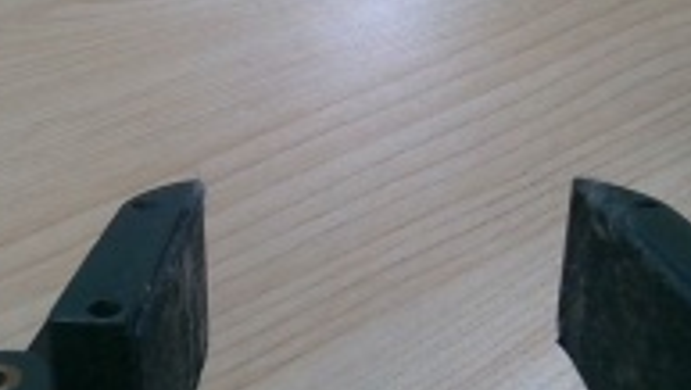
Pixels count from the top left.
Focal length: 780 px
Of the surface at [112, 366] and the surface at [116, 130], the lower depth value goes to the surface at [112, 366].
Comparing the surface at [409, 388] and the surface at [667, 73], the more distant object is the surface at [667, 73].
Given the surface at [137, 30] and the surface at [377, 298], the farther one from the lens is the surface at [137, 30].
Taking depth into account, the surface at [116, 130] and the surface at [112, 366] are 0.18 metres apart.
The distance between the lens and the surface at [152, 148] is 0.24 metres.
